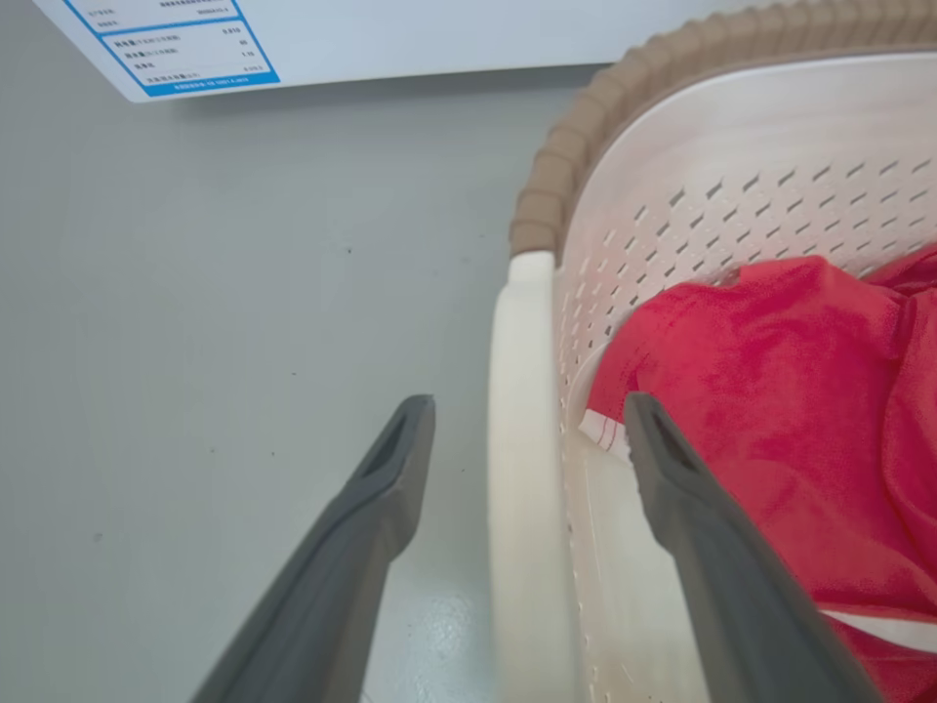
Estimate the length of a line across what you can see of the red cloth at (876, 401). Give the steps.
Real size ≈ 13.6 cm
Endpoints: (876, 273), (876, 614)
Apparent size = 614 - 273 = 341 px
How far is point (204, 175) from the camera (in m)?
0.250
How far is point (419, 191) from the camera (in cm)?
24.6
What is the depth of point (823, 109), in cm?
14.0
